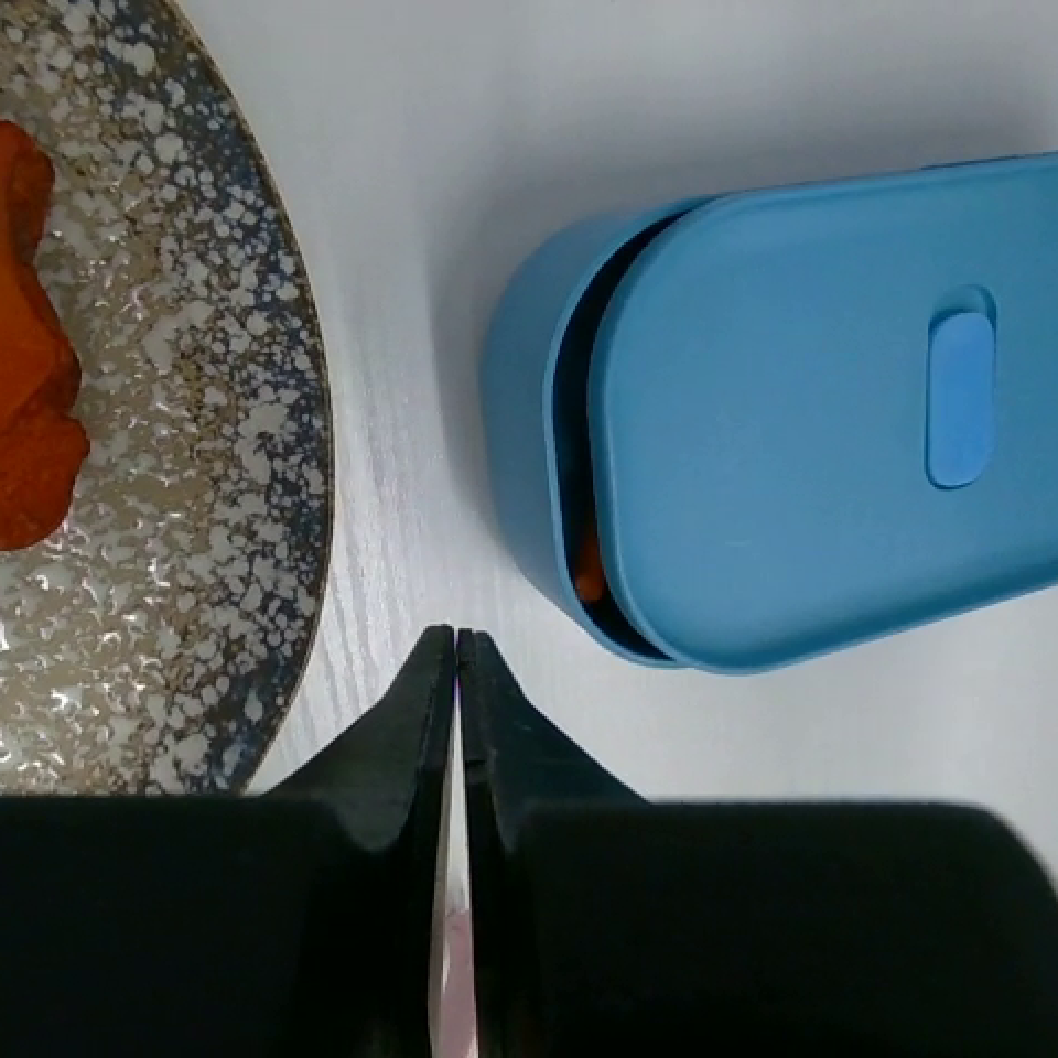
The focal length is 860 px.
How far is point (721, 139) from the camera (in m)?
0.21
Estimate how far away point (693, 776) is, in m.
0.27
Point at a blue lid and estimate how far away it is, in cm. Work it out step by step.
Location: (882, 397)
Edge pixels: (867, 180), (922, 619)
Size in pixels = sqrt((922 - 867)^2 + (619 - 180)^2) = 442 px
Actual size ≈ 10.4 cm
Depth = focal length * actual size / size in pixels = 860 * 10.4 / 442 = 20.2 cm
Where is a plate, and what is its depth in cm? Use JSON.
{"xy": [124, 655], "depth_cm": 18.4}
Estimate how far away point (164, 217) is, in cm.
16.0
